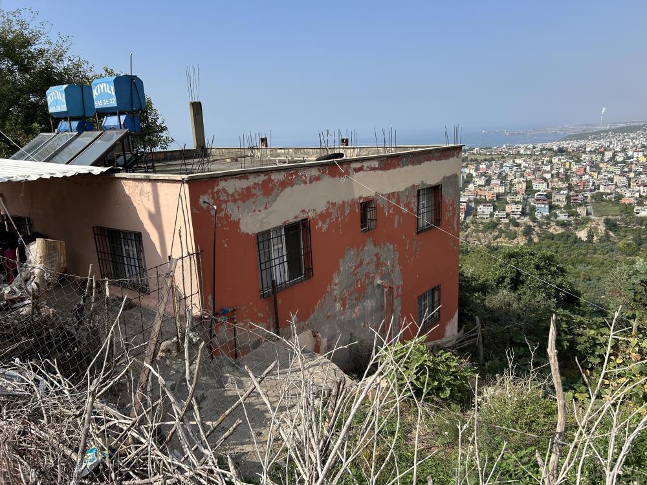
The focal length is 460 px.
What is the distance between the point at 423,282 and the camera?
14.0 meters

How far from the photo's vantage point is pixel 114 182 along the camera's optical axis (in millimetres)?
8891

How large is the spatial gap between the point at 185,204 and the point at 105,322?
2.36 meters

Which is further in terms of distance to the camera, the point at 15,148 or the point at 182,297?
the point at 15,148

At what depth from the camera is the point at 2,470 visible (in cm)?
399

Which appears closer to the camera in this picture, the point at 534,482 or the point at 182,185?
the point at 534,482

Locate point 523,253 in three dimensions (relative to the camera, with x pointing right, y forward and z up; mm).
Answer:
(10635, 24672, -567)

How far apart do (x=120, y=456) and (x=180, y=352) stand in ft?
12.2

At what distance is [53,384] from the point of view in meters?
6.12

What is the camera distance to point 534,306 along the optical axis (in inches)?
798

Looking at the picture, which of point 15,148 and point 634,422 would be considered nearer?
point 634,422

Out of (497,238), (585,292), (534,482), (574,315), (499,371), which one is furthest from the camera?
(497,238)

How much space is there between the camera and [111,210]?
915 centimetres

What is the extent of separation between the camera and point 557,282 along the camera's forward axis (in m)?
23.3

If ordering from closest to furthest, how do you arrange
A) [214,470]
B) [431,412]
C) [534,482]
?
[214,470]
[534,482]
[431,412]

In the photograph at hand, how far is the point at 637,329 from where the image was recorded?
12.3 m

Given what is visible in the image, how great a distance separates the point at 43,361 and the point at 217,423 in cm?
298

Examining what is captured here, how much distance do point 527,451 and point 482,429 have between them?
2.49 ft

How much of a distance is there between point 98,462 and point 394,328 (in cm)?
955

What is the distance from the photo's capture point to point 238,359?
8820 mm

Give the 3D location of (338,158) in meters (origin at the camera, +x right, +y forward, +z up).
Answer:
(0.35, 10.84, 1.97)

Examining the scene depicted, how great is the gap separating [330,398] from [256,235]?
4584 mm

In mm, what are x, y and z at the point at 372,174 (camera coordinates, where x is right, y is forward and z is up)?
(1198, 11391, 1658)
